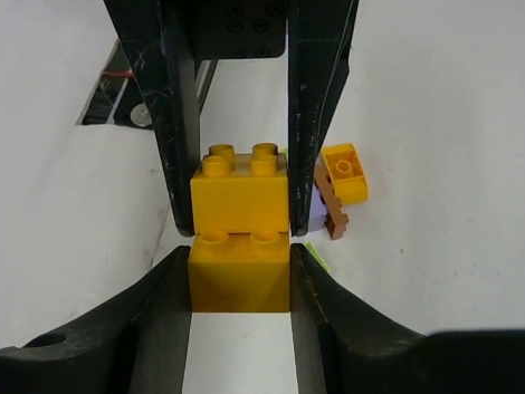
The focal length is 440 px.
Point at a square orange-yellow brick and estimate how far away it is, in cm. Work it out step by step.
Pixel: (239, 274)
Opposite edges: (238, 234), (238, 311)
Apparent span = 311 − 234 = 77 px
Actual span ≈ 2.5 cm
Distance from the camera = focal length × actual span / apparent span = 440 × 2.5 / 77 = 14.3 cm
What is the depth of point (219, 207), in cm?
14.4
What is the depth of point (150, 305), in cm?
9.3
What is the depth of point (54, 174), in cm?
44.4
